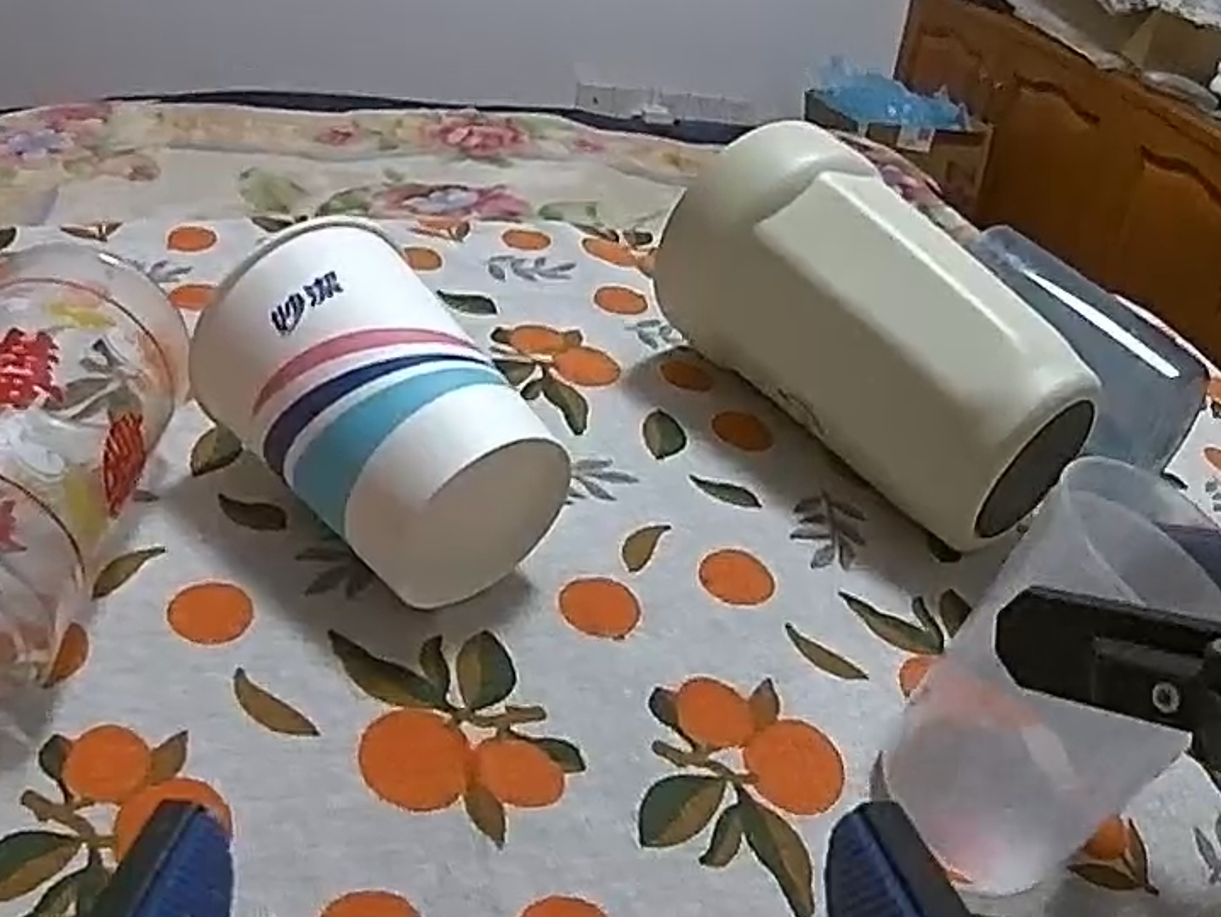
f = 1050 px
1. Tapping the striped paper cup located at [330, 356] on its left edge sends it which way, away from the centre or toward the centre of the image?
toward the centre
2. Would the centre of the photo get closer to the striped paper cup located at [330, 356] if the striped paper cup located at [330, 356] were nudged slightly rightward?
yes
